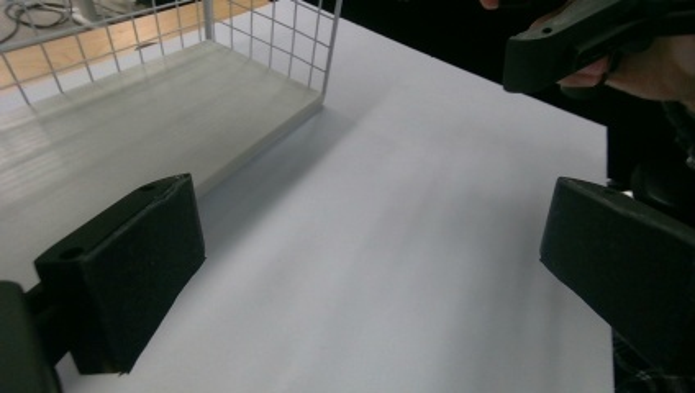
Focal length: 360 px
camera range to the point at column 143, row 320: 2.5in
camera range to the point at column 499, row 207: 12.7in
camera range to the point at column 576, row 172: 15.2in
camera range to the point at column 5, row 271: 7.3in
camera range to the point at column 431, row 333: 8.9in
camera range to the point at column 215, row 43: 15.5in
